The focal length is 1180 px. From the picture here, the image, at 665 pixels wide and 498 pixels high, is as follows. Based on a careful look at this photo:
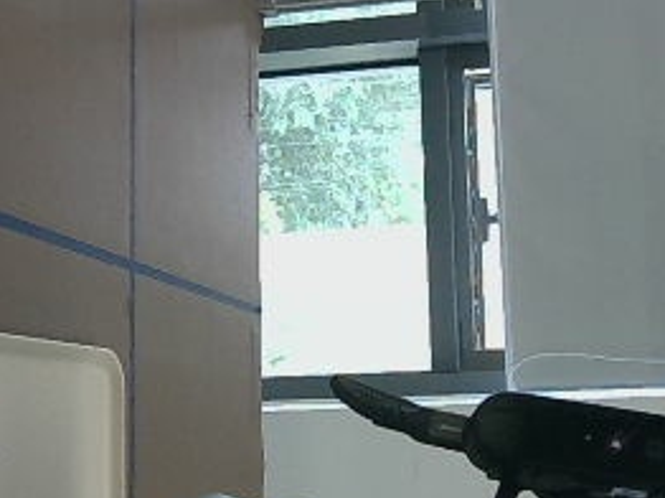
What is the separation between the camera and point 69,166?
92.3cm

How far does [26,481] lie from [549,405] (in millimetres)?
553

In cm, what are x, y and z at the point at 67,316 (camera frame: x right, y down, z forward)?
(-20.2, 5.1, 90.2)

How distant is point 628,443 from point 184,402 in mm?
824

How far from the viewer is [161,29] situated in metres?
1.132

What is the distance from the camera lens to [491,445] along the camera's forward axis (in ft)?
1.169

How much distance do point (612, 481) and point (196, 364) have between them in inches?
33.55

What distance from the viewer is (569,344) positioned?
2422 mm

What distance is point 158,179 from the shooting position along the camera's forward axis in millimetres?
1103

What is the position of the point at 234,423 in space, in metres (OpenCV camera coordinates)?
(-0.106, 0.190, 1.280)

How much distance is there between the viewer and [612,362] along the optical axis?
2392mm

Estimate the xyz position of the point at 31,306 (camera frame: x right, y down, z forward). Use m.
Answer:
(-0.215, 0.041, 0.849)

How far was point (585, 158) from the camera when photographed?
8.045ft

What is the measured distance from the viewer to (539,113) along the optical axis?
8.165 ft

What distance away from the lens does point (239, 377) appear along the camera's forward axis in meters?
1.310
